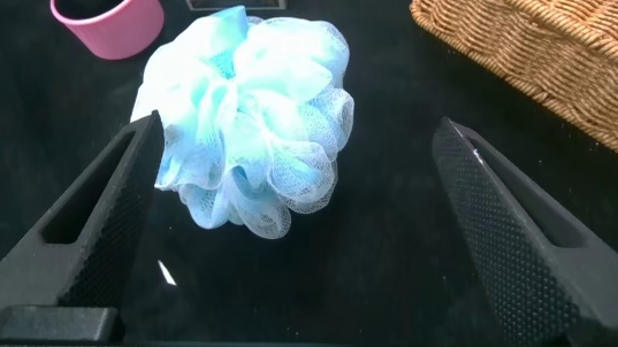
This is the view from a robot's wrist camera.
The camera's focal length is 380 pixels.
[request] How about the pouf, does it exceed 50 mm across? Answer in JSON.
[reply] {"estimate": true}
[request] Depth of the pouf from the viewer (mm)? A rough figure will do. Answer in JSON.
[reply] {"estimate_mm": 184}
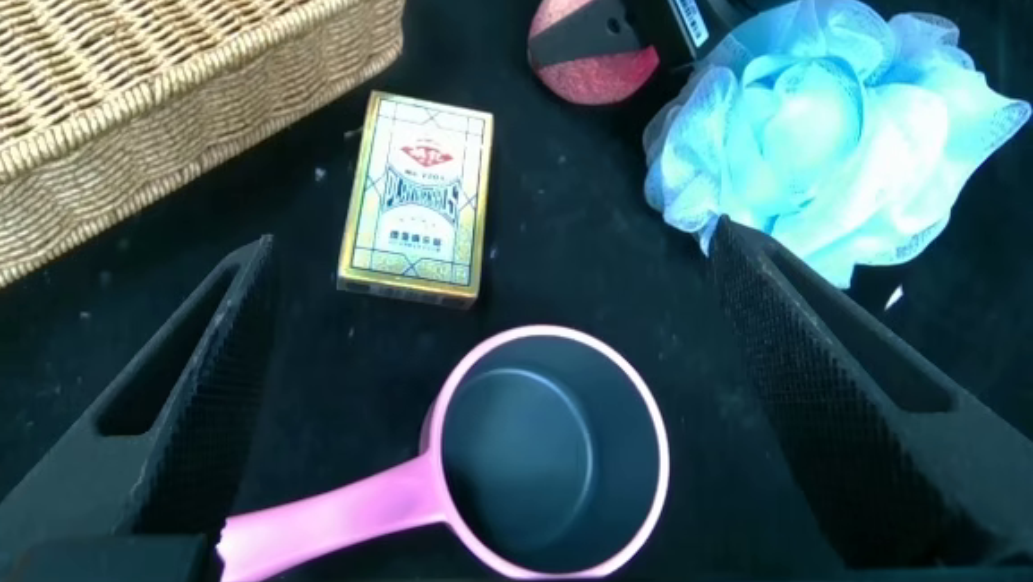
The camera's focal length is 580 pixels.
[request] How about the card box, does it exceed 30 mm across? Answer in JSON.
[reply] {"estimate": true}
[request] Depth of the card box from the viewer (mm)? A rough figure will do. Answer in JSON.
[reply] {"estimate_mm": 259}
